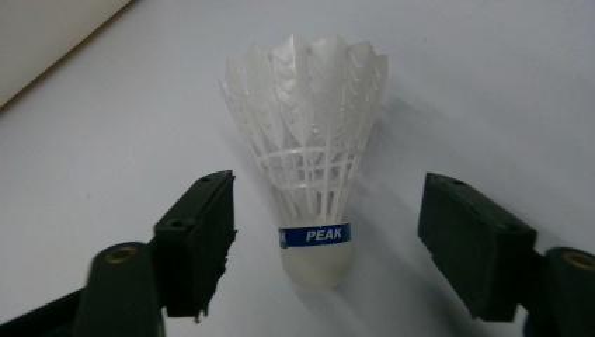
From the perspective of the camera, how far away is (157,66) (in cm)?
19.3

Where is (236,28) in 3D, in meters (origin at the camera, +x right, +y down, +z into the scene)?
(-0.037, -0.086, 0.187)

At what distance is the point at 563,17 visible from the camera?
0.438ft

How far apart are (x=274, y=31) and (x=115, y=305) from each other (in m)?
0.16

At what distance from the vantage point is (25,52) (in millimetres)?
193

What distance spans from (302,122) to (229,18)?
144 millimetres

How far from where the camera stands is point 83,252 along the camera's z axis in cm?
15.6

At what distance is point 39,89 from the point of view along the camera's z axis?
0.22 metres

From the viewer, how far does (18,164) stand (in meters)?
0.20

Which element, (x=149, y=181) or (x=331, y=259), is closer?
(x=331, y=259)

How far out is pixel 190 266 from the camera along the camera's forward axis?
0.212 feet

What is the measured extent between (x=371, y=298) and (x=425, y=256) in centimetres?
2.6

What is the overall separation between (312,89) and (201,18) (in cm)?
15.6

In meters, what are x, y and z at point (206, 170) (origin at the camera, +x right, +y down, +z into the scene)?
(-0.045, 0.001, 0.154)

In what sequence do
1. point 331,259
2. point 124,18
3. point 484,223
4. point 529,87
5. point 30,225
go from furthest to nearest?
point 124,18 > point 30,225 > point 529,87 > point 331,259 > point 484,223

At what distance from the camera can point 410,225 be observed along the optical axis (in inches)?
4.67

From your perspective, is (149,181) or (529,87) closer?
(529,87)

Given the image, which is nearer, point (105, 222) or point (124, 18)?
point (105, 222)

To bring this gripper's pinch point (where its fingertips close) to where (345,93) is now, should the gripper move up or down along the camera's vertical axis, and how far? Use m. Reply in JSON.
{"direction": "up", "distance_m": 0.027}

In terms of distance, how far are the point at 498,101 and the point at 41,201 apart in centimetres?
24.4

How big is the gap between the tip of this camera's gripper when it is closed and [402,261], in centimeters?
4.2

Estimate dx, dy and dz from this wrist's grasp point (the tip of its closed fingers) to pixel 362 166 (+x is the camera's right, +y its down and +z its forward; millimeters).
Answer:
(20, -7, 20)

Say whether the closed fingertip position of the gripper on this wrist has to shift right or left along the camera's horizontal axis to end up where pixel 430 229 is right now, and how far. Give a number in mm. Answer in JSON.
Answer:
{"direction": "right", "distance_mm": 30}

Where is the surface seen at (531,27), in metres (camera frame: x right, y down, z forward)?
(0.105, -0.063, 0.136)

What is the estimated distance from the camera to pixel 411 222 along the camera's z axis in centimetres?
11.9

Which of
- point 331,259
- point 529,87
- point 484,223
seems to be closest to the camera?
point 484,223

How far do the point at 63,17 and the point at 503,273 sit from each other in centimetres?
26.0
